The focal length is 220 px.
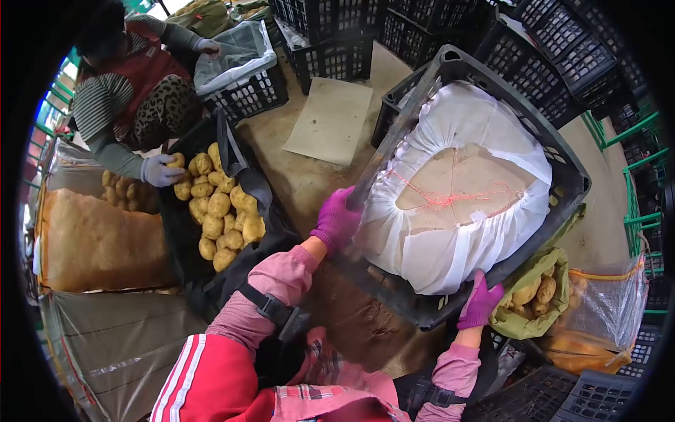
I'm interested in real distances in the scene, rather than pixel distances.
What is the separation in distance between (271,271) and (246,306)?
0.070 meters

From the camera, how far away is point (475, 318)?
0.312 m

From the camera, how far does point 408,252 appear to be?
16.53 inches

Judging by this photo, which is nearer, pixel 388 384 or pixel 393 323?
pixel 388 384

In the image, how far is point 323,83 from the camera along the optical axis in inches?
30.57

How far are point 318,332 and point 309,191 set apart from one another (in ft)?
1.596

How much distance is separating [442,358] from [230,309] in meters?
0.387

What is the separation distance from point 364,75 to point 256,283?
960 mm

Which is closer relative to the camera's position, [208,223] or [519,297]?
[519,297]

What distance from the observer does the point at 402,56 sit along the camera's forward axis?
85.6 centimetres

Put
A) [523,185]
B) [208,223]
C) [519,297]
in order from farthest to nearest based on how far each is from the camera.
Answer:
[208,223] → [519,297] → [523,185]

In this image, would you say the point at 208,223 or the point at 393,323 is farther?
the point at 393,323

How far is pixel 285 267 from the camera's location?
0.319m

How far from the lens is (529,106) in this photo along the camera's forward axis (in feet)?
0.627

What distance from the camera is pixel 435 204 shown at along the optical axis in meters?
0.361

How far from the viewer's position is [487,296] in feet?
1.058

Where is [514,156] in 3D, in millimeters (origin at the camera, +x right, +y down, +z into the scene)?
(252, -106, 240)

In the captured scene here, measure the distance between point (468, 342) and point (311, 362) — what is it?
357 millimetres

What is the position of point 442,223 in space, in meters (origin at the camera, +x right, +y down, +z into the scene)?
(0.174, -0.008, 0.368)

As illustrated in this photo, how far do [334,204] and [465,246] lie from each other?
0.828ft

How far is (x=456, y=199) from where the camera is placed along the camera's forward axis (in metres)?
0.340

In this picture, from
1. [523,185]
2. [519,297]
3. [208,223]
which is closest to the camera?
[523,185]

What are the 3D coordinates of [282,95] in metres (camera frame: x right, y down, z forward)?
(-0.284, -0.577, 0.790)
